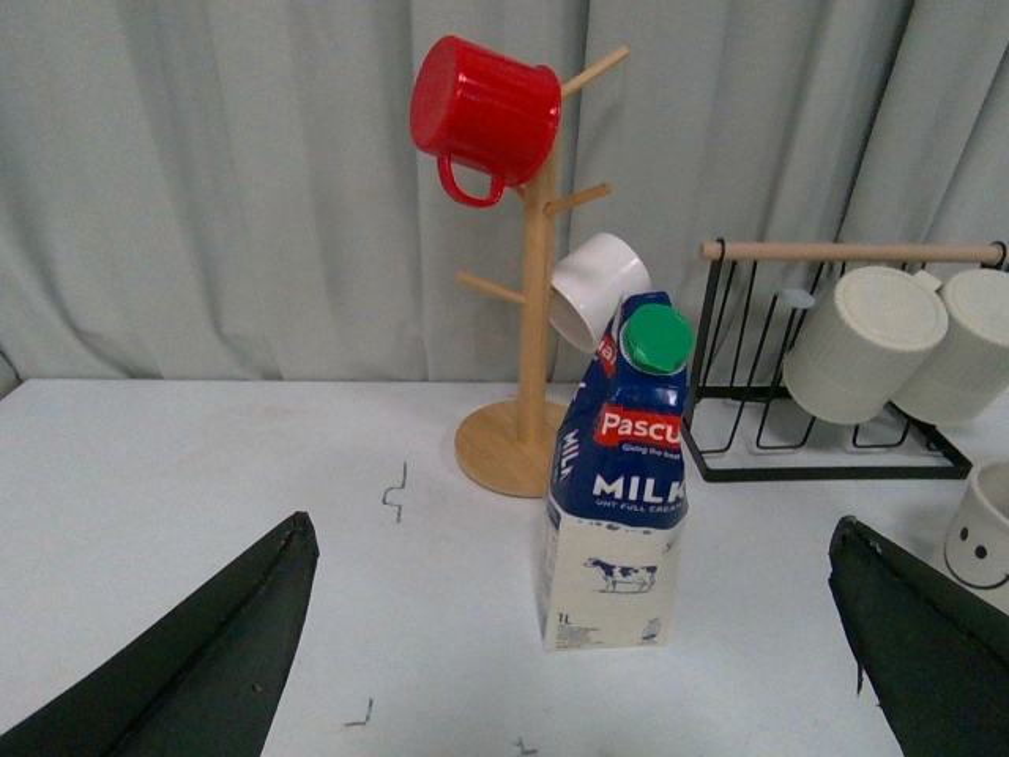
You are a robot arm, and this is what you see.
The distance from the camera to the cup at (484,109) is 35.2 centimetres.
